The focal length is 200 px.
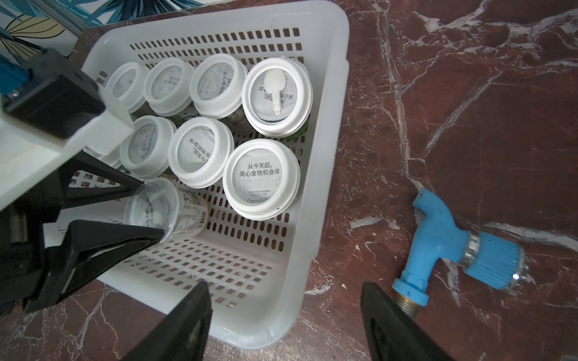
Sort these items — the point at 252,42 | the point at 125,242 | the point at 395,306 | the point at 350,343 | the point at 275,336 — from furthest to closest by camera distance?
the point at 252,42, the point at 350,343, the point at 125,242, the point at 275,336, the point at 395,306

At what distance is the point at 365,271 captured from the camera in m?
0.212

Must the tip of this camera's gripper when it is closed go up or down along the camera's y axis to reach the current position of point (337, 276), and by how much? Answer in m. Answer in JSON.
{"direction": "down", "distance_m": 0.049}

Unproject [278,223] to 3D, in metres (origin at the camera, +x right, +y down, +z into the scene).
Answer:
(-0.007, 0.052, 0.246)

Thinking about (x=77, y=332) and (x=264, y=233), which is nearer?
(x=264, y=233)

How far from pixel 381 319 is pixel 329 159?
0.091 metres

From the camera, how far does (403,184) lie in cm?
22.2

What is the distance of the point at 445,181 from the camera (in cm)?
21.2

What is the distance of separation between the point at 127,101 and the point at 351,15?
33.1 cm

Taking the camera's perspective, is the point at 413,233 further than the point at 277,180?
Yes

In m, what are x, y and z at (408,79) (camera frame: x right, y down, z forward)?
(0.153, -0.112, 0.249)

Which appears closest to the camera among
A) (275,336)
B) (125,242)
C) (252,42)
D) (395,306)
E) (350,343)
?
(395,306)

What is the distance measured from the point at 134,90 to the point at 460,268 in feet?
1.345

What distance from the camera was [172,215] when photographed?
0.211 metres

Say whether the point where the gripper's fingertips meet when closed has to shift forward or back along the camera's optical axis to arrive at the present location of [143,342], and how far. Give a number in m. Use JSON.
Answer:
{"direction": "back", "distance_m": 0.033}

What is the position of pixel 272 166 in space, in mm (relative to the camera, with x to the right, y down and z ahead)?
(-11, -9, 191)

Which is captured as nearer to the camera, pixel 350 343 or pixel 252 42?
pixel 350 343

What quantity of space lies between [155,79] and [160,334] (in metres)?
0.286

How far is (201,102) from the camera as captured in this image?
0.220 meters

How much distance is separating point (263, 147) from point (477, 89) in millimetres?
244

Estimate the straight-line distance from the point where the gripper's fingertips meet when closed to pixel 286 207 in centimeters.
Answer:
8.8

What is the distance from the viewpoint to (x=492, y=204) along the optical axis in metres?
0.195

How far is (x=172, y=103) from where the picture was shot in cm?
24.3

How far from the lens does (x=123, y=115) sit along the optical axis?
13.0 centimetres

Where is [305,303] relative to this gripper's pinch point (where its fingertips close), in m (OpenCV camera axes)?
(0.022, 0.078, 0.127)

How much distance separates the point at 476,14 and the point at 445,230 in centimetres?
25.3

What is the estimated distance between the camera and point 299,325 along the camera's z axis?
218 mm
